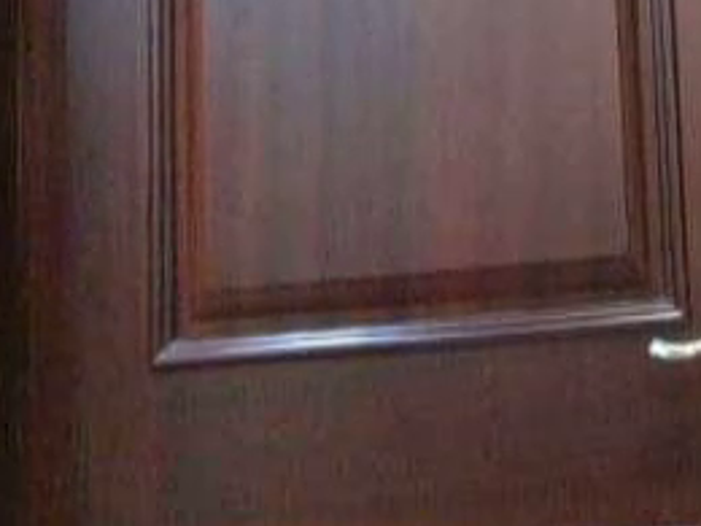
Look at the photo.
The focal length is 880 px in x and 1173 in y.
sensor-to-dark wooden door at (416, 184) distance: 73.6 cm.
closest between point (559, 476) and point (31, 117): Point (559, 476).
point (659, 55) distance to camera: 68.8 cm.
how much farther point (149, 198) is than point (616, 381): 12.7 cm.
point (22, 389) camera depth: 80.5 cm.
